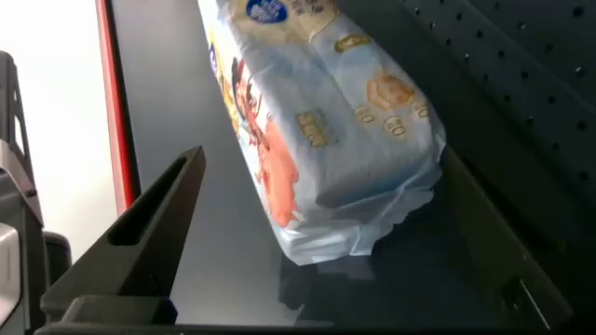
The pack at (x=317, y=121) appears at a camera distance of 12.2 cm.
From the viewpoint, the point at (x=331, y=63) is farther than the point at (x=151, y=199) by approximately 3.6 cm.
In this image, the depth of the point at (x=365, y=53) is roughly 13.6 cm.
Comparing the point at (x=591, y=217) and the point at (x=472, y=42), the more distant object is the point at (x=472, y=42).
The 3D distance between the pack at (x=317, y=121) and the point at (x=365, y=53) comes to 4.2 cm.
The range from the camera to the point at (x=230, y=28) is 13.7 cm.
Measured from the camera, the point at (x=483, y=96) is 24.4 cm away.
